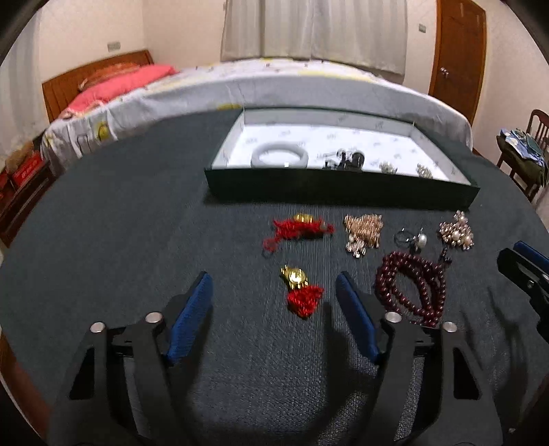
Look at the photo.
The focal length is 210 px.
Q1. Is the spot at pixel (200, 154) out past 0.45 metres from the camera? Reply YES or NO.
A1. NO

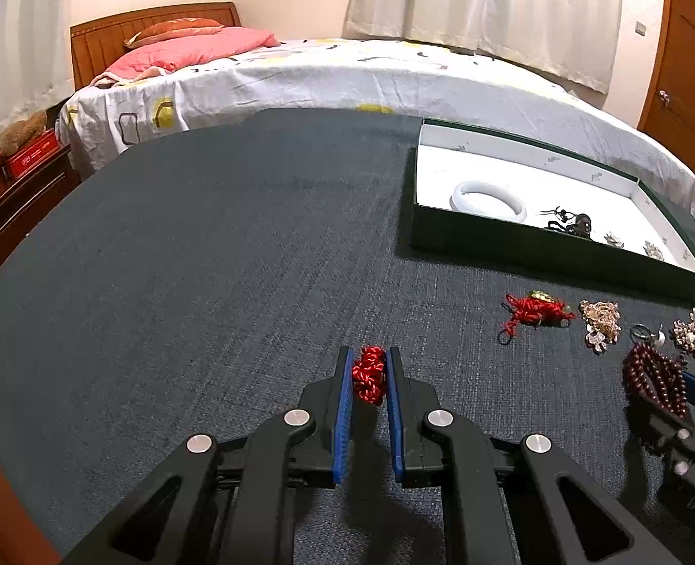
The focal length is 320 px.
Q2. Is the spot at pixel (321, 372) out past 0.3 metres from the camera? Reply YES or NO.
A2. NO

